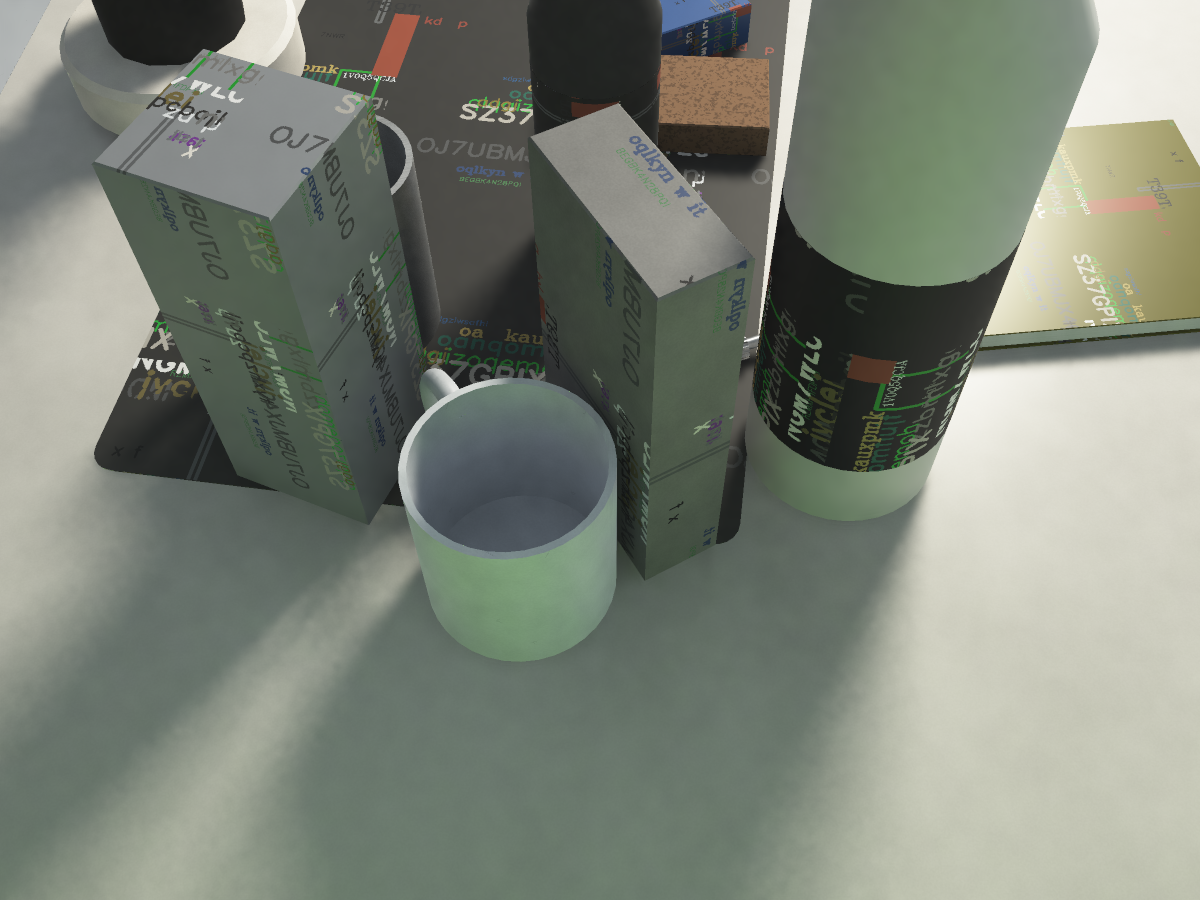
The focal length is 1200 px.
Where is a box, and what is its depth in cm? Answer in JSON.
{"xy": [642, 323], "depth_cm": 39.2}
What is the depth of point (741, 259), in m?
0.381
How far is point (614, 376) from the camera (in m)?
0.440
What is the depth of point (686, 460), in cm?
45.9
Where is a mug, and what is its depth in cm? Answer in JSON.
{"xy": [510, 499], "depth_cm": 54.2}
